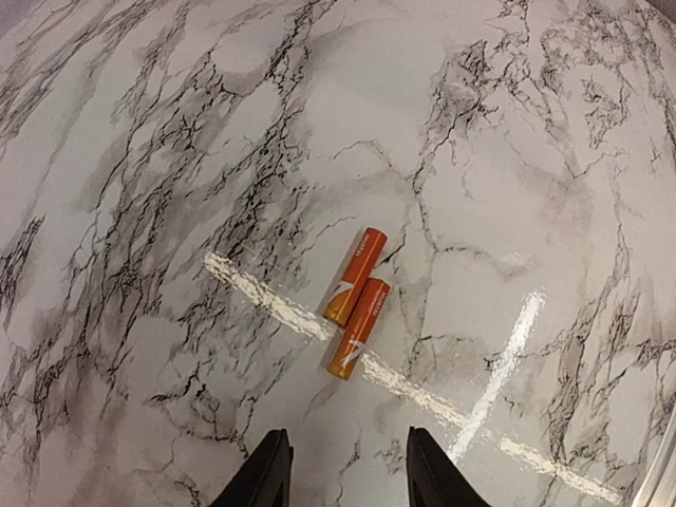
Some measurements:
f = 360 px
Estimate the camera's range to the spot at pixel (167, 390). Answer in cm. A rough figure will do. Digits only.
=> 14
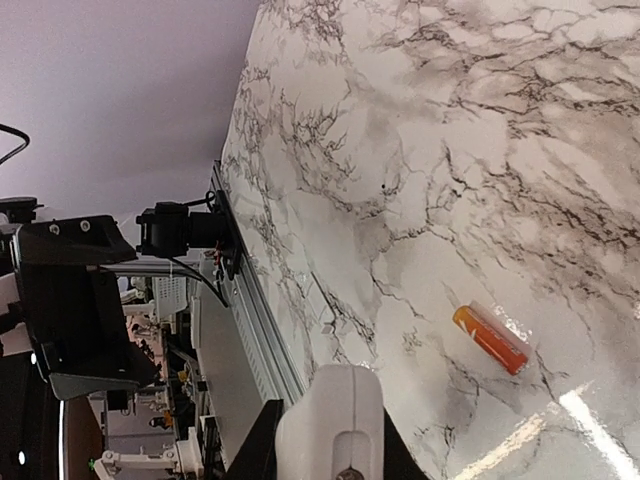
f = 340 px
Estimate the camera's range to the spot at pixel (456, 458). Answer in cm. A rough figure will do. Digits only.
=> 15
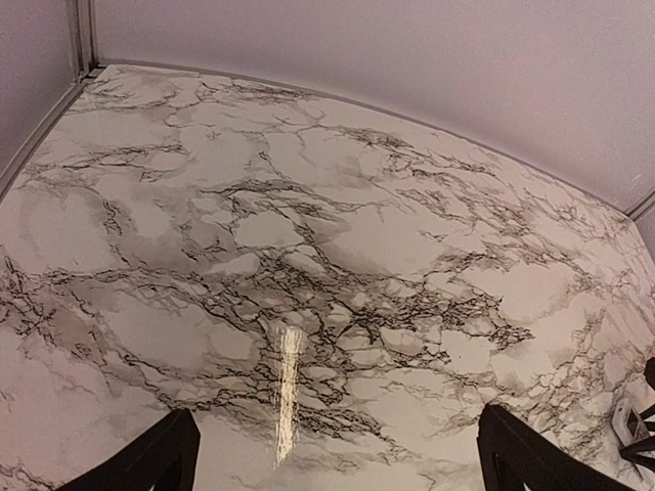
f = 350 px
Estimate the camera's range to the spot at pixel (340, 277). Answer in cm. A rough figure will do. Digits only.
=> 29
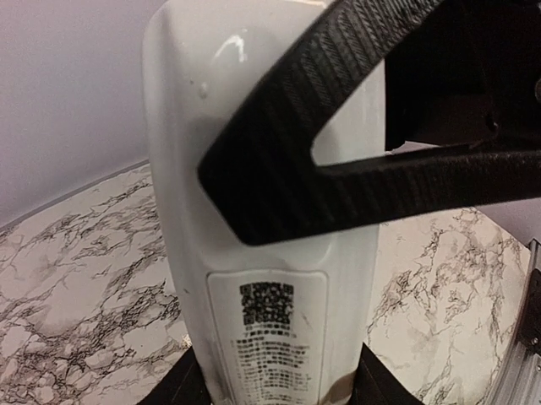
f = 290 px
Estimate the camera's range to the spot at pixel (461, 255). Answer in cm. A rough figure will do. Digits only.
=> 44
